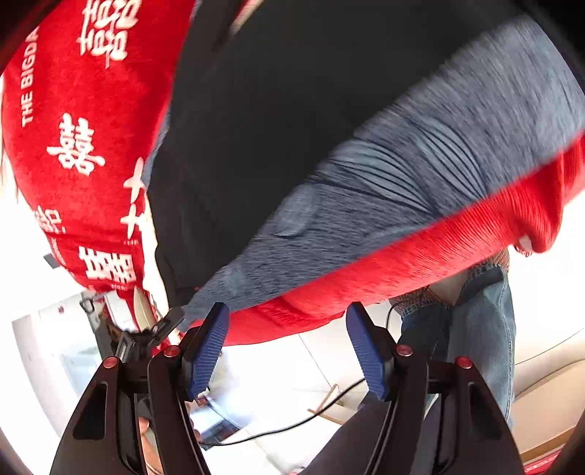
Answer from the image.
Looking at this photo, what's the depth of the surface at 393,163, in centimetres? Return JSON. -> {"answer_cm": 8.2}
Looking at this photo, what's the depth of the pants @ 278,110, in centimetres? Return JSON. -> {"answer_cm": 10.4}
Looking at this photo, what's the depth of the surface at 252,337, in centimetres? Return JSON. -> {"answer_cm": 33.4}
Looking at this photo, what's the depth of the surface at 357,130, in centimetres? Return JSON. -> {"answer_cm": 8.4}
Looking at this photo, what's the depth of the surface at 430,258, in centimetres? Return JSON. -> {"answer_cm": 12.2}
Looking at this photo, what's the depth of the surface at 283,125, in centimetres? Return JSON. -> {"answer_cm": 10.6}
